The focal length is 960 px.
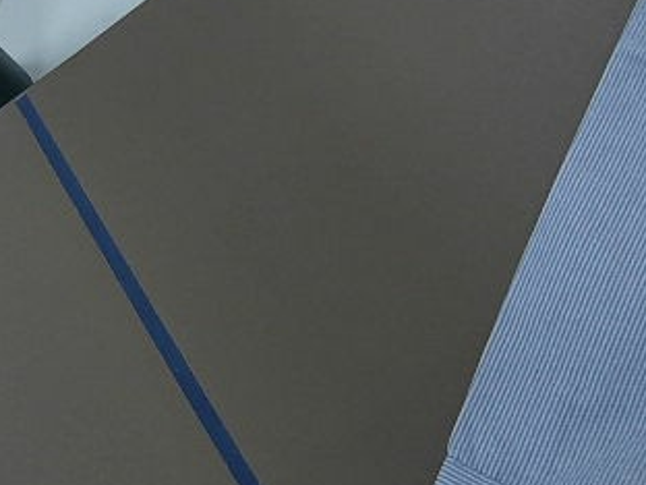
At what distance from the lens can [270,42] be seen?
1.996 ft

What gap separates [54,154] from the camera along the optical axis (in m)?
0.62

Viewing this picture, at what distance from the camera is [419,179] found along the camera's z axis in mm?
552

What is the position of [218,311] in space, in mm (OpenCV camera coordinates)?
(-60, 40, 552)

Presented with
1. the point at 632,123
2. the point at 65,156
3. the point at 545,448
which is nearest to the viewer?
the point at 545,448

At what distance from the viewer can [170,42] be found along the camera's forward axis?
62.7 cm

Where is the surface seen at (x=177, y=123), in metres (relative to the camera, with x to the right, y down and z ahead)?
(-0.093, -0.076, 0.604)

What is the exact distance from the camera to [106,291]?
1.883 ft

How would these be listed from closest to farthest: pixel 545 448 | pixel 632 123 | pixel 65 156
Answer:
pixel 545 448
pixel 632 123
pixel 65 156

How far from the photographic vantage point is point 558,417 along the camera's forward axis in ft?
1.60

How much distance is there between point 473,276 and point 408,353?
0.05m

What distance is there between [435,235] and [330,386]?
3.98 inches

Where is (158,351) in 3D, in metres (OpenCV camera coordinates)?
(-0.095, 0.063, 0.553)

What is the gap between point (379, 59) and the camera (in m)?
0.58

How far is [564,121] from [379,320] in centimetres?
14.9

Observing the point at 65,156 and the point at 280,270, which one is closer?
the point at 280,270

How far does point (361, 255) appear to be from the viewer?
1.786 ft

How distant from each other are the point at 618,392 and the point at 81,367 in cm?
29.3

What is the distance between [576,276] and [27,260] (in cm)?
32.6

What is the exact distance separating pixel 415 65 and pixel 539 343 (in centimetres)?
18.1

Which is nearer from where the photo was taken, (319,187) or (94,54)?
(319,187)

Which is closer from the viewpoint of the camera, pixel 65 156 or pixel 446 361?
pixel 446 361

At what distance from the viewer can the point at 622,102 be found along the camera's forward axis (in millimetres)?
537
